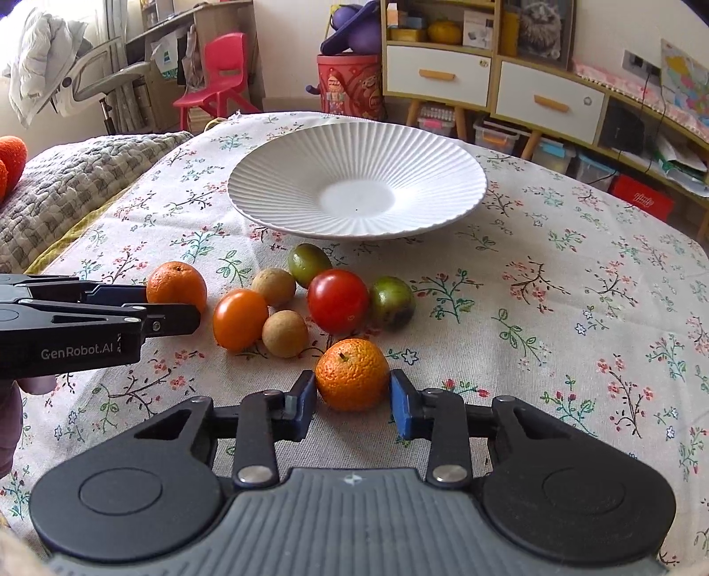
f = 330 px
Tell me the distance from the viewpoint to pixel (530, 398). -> About 0.158 meters from the camera.
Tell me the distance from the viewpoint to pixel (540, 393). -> About 0.160 meters from the camera.
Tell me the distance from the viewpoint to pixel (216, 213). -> About 0.282 meters from the camera.
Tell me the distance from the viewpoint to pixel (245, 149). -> About 0.377 meters from the camera.
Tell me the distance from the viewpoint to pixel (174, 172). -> About 0.348 meters from the camera.
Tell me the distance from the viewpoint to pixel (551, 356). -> About 0.176 meters from the camera.
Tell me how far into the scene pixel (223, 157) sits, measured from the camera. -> About 0.366 meters from the camera.
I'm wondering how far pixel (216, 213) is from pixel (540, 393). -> approx 0.295 meters
